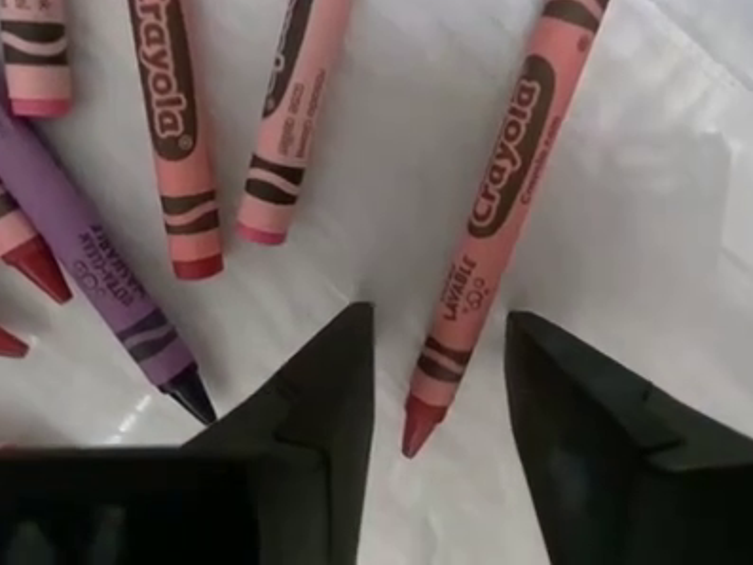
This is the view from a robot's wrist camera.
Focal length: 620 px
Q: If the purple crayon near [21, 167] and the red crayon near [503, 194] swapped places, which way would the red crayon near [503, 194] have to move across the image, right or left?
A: Left.
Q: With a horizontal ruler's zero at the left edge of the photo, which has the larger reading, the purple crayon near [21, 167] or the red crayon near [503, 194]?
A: The red crayon.
